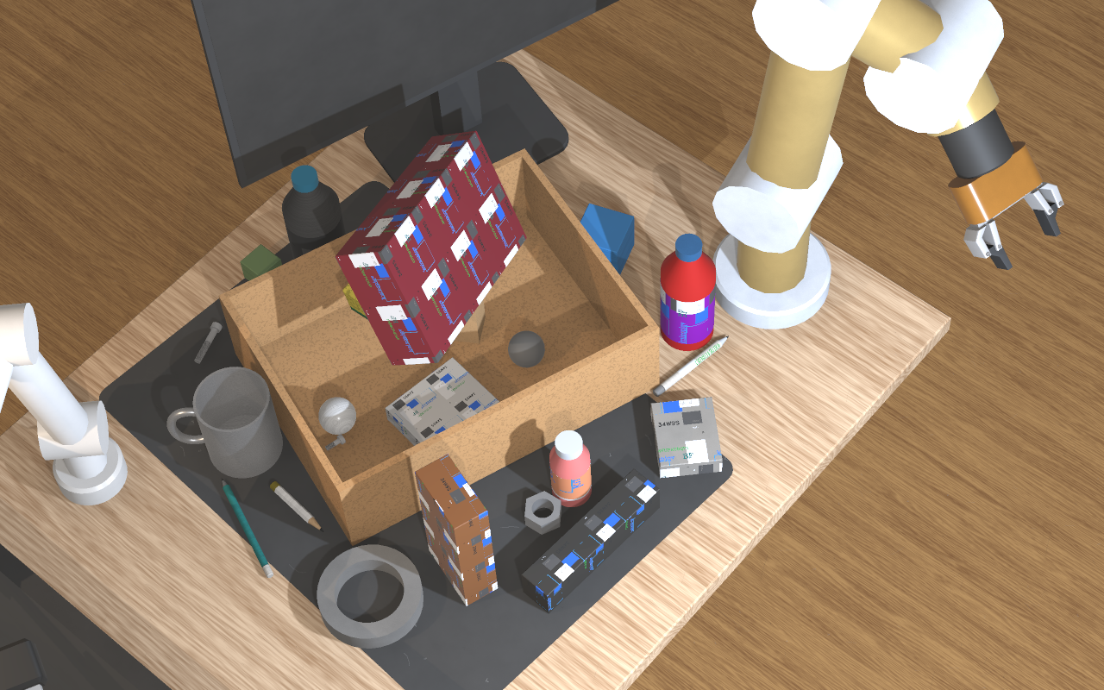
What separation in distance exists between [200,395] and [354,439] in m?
0.184

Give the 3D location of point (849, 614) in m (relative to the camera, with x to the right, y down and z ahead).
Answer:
(0.456, 0.413, 3.291)

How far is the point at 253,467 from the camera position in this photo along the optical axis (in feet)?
7.942

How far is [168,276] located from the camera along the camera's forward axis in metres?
3.697

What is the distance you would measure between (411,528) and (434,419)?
0.423ft

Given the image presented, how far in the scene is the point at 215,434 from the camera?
236.2cm

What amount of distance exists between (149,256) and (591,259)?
4.797 ft

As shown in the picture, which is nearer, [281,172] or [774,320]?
[774,320]

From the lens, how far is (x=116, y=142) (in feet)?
12.685

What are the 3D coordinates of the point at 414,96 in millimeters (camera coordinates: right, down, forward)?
(-164, -297, 2567)

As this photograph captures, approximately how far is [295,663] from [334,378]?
36.2 centimetres

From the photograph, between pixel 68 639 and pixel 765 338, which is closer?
pixel 68 639

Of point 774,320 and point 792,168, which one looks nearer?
point 792,168

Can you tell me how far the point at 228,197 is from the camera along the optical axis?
3787mm

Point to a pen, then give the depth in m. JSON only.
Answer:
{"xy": [247, 530], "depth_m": 2.390}

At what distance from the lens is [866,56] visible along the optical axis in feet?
7.024

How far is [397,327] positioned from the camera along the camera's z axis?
91.83 inches

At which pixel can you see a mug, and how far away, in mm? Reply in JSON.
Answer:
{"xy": [234, 422], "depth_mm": 2474}

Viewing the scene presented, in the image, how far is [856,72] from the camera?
12.754 feet
